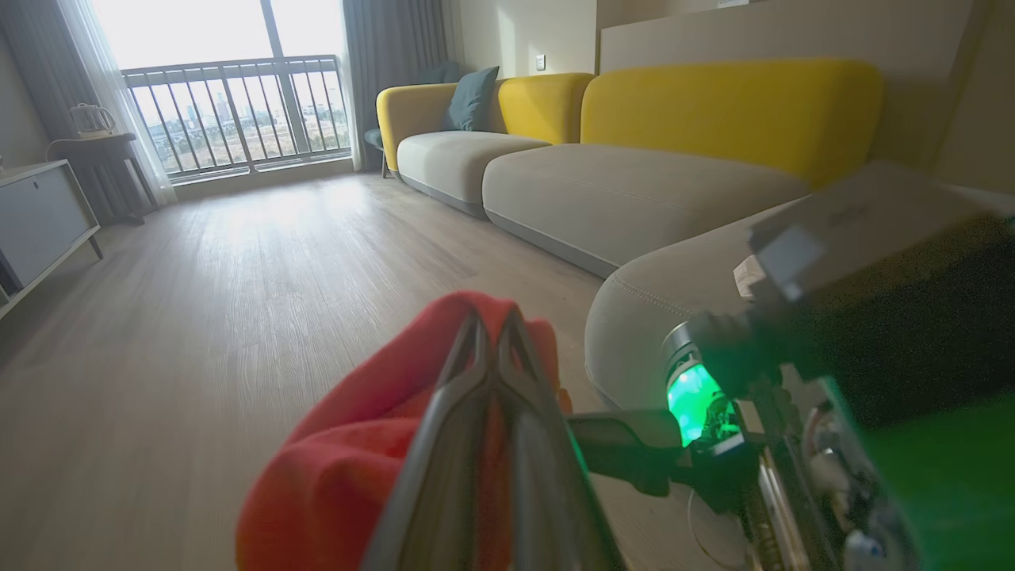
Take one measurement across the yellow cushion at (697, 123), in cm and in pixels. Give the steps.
Physical size: about 110.0 cm
Edges: (581, 123), (876, 123)
Size in pixels = 876 - 581 = 295 px
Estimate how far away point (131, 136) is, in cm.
216.4
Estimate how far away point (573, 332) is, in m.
1.072
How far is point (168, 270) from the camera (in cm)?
164.7
